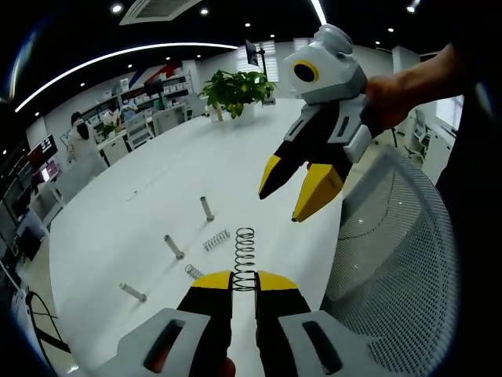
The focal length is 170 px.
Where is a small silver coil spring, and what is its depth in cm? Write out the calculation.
Location: (223, 235)
Edges: (204, 248), (228, 232)
Size in pixels = √((228 − 204)² + (248 − 232)²) = 29 px
Actual size ≈ 5.3 cm
Distance from the camera = focal length × actual size ÷ size in pixels = 170 × 5.3 ÷ 29 = 31.1 cm
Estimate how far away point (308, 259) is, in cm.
24.1
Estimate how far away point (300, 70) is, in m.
0.12
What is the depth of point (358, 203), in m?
0.28
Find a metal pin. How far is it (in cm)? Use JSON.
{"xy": [124, 287], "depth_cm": 16.7}
